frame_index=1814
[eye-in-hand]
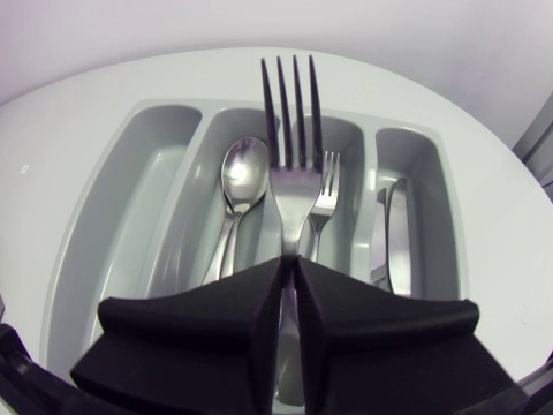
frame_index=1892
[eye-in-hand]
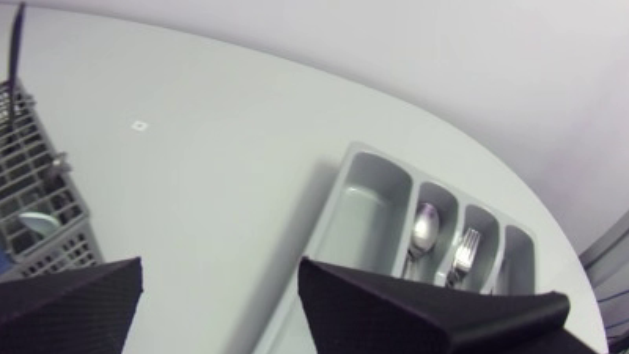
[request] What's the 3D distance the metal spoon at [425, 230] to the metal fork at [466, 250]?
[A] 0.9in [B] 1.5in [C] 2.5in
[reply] [C]
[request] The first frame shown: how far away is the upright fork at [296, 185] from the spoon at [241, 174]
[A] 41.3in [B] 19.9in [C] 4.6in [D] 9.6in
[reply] [C]
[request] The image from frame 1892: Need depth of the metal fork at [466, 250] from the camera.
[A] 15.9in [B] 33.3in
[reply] [A]
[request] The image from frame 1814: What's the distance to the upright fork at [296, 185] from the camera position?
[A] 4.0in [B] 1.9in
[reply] [A]
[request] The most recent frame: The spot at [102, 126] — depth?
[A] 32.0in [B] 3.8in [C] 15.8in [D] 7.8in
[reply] [C]
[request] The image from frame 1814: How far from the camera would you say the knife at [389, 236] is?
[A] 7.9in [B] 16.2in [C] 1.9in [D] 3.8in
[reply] [A]
